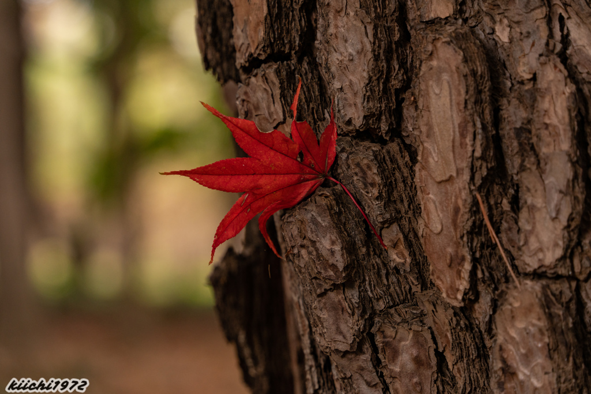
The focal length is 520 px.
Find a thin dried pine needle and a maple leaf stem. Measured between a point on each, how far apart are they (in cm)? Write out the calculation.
Thin dried pine needle: at (496, 239), depth ≈ 17.9 cm
Maple leaf stem: at (360, 210), depth ≈ 19.6 cm
Offset in the image plane ≈ 4.6 cm
Depth offset = 19.6 − 17.9 = 1.7 cm
Straight-line distance = √(offset in the image plane² + depth offset²) = √(4.6² + 1.7²) = 4.9 cm
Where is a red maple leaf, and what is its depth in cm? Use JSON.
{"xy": [268, 172], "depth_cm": 19.8}
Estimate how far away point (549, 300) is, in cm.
17.3
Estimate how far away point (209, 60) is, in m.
0.267
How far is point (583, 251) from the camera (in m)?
0.174
